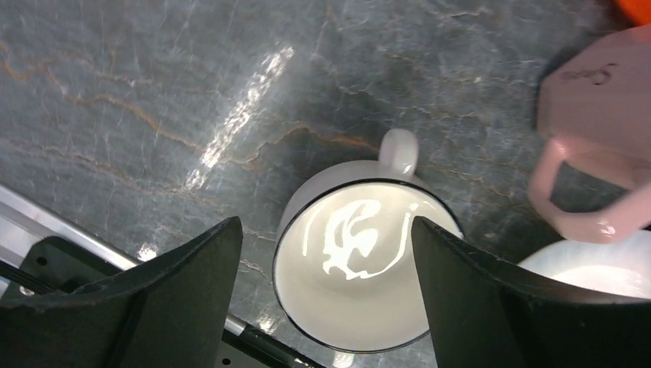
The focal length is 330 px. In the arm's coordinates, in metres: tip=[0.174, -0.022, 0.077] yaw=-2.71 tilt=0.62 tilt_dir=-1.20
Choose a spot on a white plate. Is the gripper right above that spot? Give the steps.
White plate: pixel (602, 267)
Going straight down, the gripper lands at: (324, 208)
Gap right in the image ≈ 0.181 m
Gap up in the image ≈ -0.051 m
Image right, in the arm's axes = (cos(yaw), sin(yaw)) = (cos(-2.71), sin(-2.71)) = (-0.908, -0.418)
Image up, in the arm's axes = (-sin(yaw), cos(yaw)) = (0.418, -0.908)
Move = gap right × image right + gap up × image up = 0.181 × (-0.908, -0.418) + (-0.051) × (0.418, -0.908) = (-0.186, -0.029) m
Target = tip + move = (0.174, -0.022) + (-0.186, -0.029) = (-0.012, -0.051) m
Length of the move = √((-0.186)² + (-0.029)²) = 0.188 m
Lined up (within 0.02 m)? 0.188 ≥ 0.02, so no
